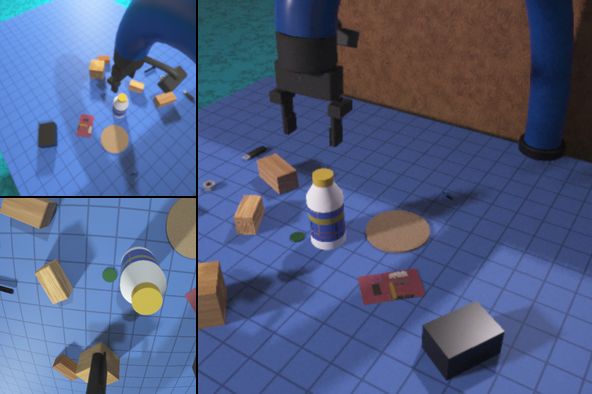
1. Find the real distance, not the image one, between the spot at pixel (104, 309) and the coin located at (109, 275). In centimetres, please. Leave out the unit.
6.5
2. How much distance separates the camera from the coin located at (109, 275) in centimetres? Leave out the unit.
28.9
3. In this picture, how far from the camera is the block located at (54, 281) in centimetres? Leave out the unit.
26.9
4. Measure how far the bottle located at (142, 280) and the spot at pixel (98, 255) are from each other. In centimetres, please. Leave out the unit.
11.7
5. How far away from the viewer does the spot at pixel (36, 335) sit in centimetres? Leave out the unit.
37.6
